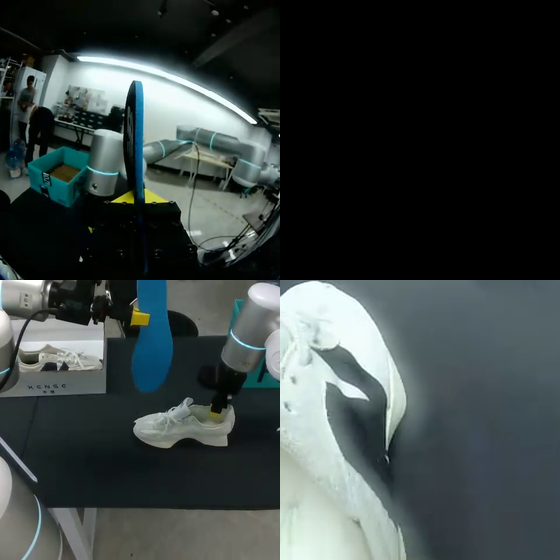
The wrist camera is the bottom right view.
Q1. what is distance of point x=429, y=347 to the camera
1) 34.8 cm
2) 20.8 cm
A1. 2) 20.8 cm

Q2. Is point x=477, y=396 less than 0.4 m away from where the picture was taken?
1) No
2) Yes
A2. 2) Yes

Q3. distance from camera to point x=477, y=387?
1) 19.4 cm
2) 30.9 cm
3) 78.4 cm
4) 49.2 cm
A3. 1) 19.4 cm

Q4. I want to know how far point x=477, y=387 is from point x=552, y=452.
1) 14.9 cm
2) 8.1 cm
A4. 2) 8.1 cm

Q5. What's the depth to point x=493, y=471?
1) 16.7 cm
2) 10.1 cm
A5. 1) 16.7 cm

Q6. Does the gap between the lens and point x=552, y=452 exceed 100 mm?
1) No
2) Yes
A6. 2) Yes

